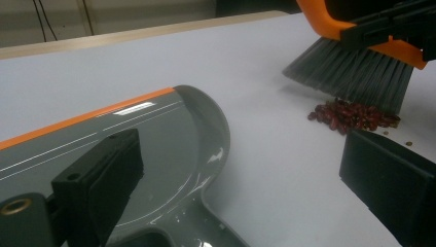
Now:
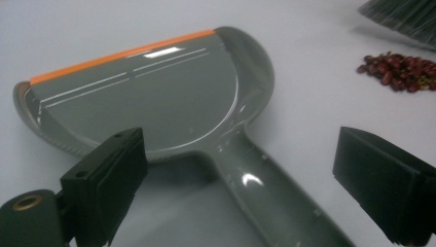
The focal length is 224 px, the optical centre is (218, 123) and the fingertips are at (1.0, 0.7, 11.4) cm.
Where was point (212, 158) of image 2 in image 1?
[167, 234]
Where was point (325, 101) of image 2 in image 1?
[283, 151]
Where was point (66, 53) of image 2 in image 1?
[23, 118]
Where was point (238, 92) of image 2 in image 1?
[198, 152]
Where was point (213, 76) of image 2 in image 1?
[175, 135]
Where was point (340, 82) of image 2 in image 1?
[295, 131]
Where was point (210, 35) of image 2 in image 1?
[171, 93]
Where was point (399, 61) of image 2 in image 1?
[341, 107]
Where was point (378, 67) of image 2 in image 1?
[325, 114]
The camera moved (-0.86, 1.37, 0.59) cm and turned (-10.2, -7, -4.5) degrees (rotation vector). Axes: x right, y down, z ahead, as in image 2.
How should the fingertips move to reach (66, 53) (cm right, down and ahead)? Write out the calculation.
Match in image 1: (23, 118)
Lens distortion: small, but the parallax is too slight for a reliable depth
Estimated depth ≈ 21.4 cm
Right of the camera ≈ -14.7 cm
Down from the camera ≈ -6.8 cm
Offset = (right, down, depth) − fingertips = (-14.7, -6.8, 21.4) − (1.0, 0.7, 11.4) = (-15.7, -7.5, 10.0) cm
Would closing now pinch that exact spot? no
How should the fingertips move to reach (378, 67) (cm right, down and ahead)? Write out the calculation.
Match in image 1: (325, 114)
Lens distortion: small
Without the rotation = (325, 114) rotated by (10.2, 7, 4.5) degrees = (366, 82)
Parallax in y = 82 − 67 = 15 px
Pixels from centre = 82 − 123 = -41 px
Depth = (focal length × move down − pixels from centre × move ahead) / parallax = (224 × 1.37 − (-41) × 0.59) / 15 = (306.88 − (-24.19)) / 15 = 331.07 / 15 = 22.1 cm
Right of the camera ≈ 16.0 cm
Down from the camera ≈ -5.6 cm
Offset = (right, down, depth) − fingertips = (16.0, -5.6, 22.1) − (1.0, 0.7, 11.4) = (15.0, -6.3, 10.7) cm
Would closing now pinch that exact spot? no
